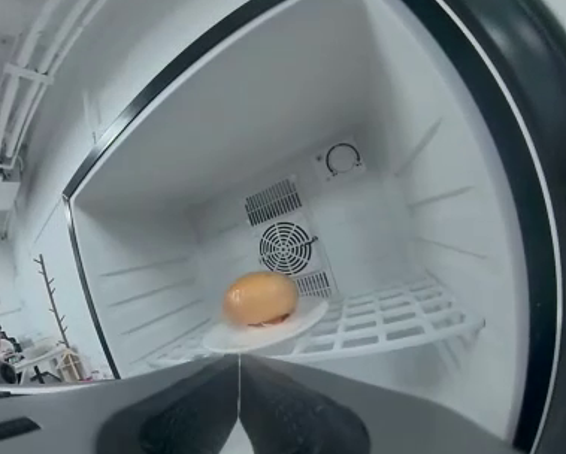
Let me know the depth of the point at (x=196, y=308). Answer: That's 0.351 m.
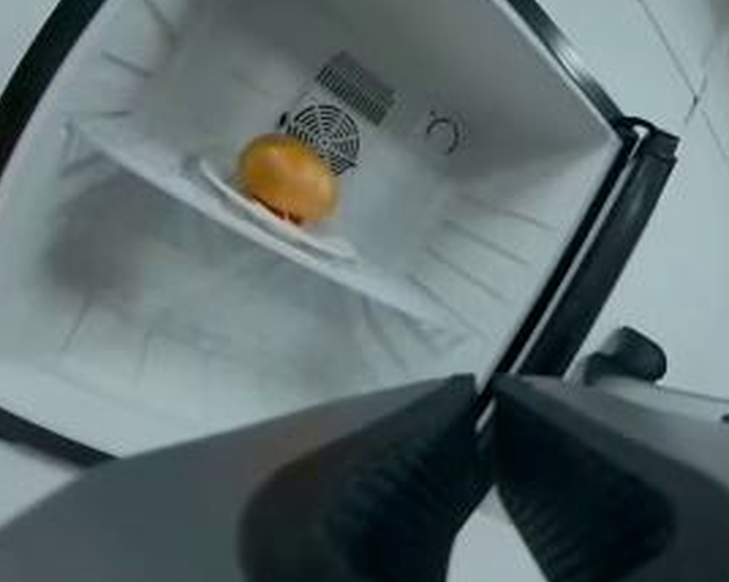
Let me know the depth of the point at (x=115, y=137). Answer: That's 0.272 m.
